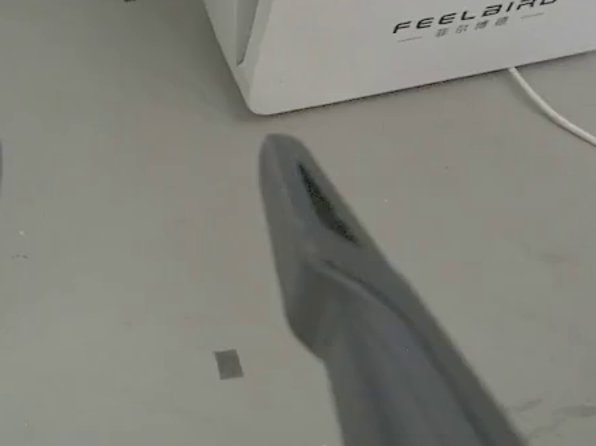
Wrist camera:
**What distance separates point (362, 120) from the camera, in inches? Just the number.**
25.4

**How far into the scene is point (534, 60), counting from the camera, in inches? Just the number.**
26.7

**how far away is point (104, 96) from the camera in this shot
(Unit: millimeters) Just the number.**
638

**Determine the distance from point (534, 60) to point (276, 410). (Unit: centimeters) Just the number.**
41.3

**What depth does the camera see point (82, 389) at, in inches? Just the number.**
18.9

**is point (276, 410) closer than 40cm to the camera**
no

